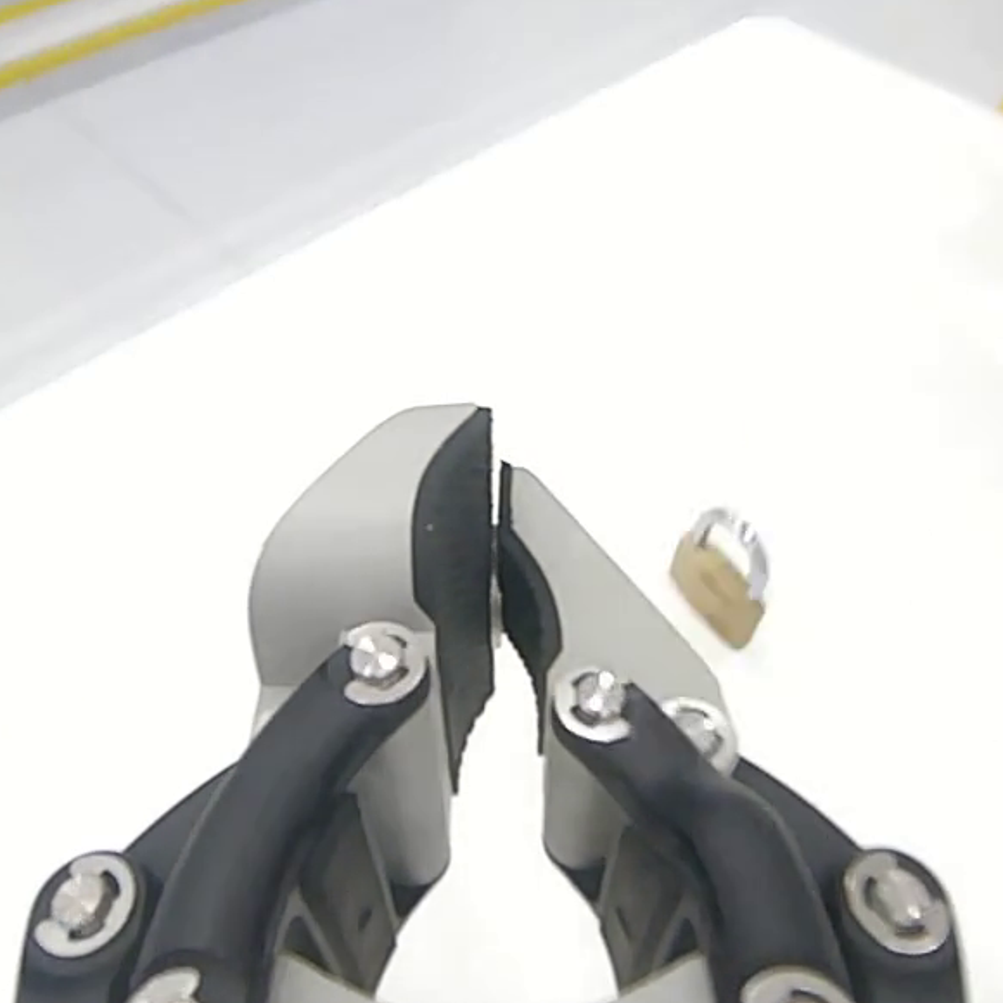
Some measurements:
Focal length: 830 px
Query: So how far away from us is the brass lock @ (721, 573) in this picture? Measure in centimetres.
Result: 33.3 cm
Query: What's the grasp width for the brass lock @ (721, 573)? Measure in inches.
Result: 1.7 in
